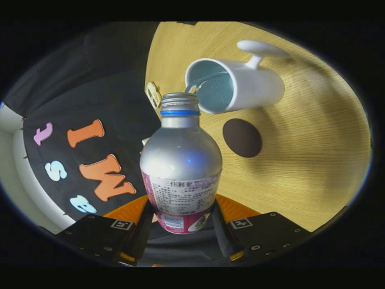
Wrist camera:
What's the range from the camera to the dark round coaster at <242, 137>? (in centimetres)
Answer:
21.4 centimetres
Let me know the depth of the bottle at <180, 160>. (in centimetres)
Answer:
7.6 centimetres
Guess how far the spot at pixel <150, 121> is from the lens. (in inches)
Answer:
26.3 inches
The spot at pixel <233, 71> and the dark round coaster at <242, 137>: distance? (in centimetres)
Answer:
15.0 centimetres
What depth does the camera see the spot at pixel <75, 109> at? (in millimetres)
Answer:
483 millimetres
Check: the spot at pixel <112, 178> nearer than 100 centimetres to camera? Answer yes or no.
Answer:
yes
